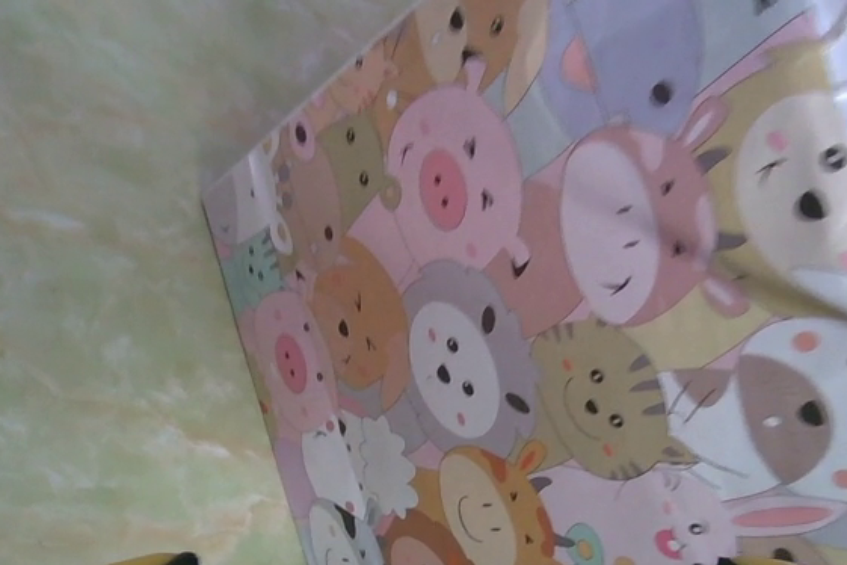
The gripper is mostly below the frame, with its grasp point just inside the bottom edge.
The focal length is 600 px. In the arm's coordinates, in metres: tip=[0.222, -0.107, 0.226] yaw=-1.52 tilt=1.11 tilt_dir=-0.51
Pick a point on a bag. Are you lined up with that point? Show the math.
Bag: pixel (572, 268)
Going straight down, the gripper lands at: (66, 558)
Error right in the image ≈ 0.067 m
Error up in the image ≈ 0.084 m
Image right, in the arm's axes = (cos(yaw), sin(yaw)) = (cos(-1.52), sin(-1.52)) = (0.051, -0.999)
Image up, in the arm's axes = (-sin(yaw), cos(yaw)) = (0.999, 0.051)
Move = error right · image right + error up · image up = 0.067 · (0.051, -0.999) + 0.084 · (0.999, 0.051) = (0.087, -0.063) m
Target = tip + move = (0.222, -0.107) + (0.087, -0.063) = (0.309, -0.170) m
Distance to move = √(0.087² + (-0.063)²) = 0.107 m
Lined up (within 0.02 m)? 0.107 ≥ 0.02, so no
